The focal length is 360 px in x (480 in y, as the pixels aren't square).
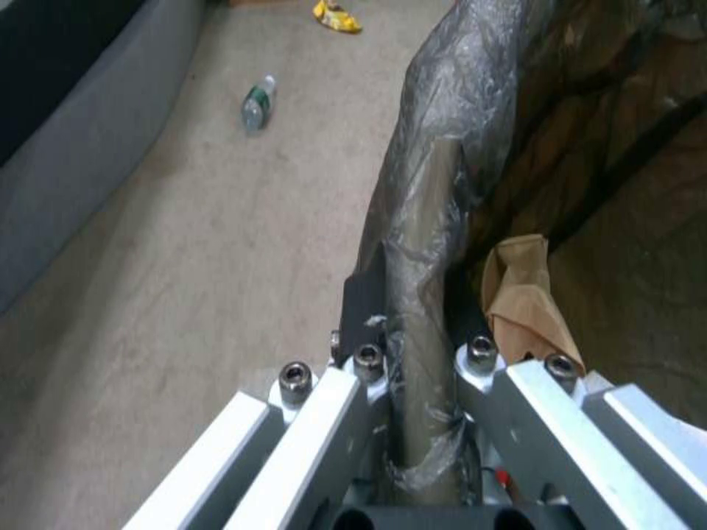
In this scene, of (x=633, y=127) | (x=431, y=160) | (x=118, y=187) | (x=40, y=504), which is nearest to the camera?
(x=431, y=160)

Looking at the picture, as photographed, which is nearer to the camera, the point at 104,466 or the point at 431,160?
the point at 431,160

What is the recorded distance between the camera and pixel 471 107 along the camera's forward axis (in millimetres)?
117

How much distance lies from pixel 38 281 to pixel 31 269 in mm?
34

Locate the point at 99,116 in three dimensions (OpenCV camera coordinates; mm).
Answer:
(-529, -238, 739)

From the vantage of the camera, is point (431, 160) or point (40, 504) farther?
point (40, 504)

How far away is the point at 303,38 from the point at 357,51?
20.1 cm

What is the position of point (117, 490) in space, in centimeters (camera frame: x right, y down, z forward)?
(-32.6, 22.8, 49.1)

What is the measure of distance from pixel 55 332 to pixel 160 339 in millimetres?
196

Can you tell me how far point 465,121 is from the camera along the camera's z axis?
11.5 cm

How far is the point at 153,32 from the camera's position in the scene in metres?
0.883

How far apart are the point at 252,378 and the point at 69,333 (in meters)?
0.348

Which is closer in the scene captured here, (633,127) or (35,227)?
(633,127)

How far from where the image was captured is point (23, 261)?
0.649 metres

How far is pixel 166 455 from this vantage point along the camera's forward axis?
0.513m

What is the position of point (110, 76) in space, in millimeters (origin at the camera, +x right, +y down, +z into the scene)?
(-515, -304, 750)

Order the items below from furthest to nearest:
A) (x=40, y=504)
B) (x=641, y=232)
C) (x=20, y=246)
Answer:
1. (x=20, y=246)
2. (x=40, y=504)
3. (x=641, y=232)

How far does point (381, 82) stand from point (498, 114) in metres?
0.970

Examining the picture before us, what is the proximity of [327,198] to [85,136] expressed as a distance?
494 mm

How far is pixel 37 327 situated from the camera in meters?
0.634

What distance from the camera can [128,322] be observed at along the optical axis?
2.081ft

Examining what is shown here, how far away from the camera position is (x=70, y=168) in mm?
699

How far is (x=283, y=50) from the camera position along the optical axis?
3.793ft
